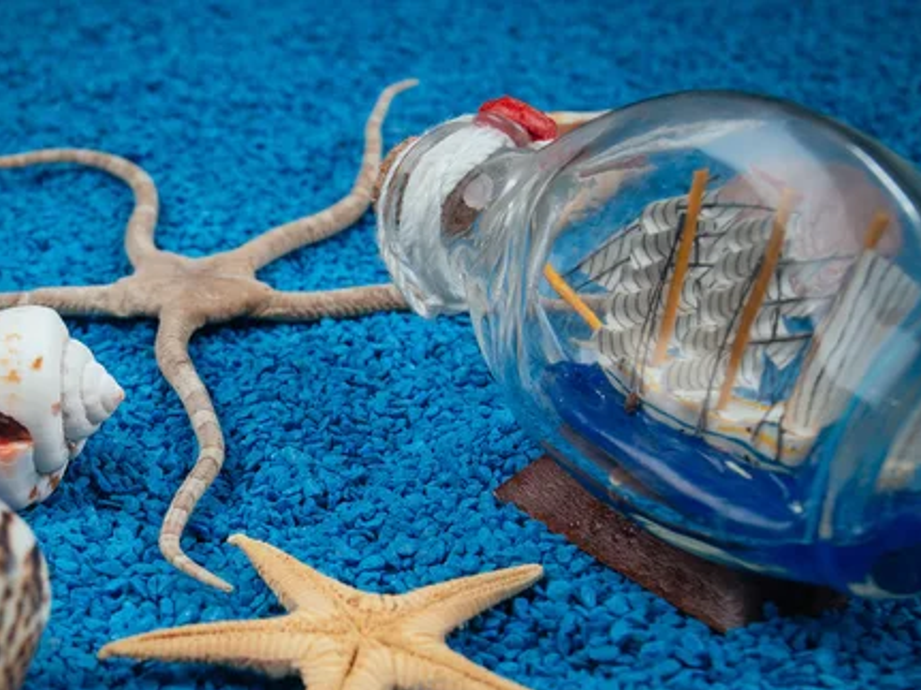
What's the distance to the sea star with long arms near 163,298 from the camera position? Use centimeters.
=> 29.2
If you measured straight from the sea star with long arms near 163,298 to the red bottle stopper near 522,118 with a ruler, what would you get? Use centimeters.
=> 7.6
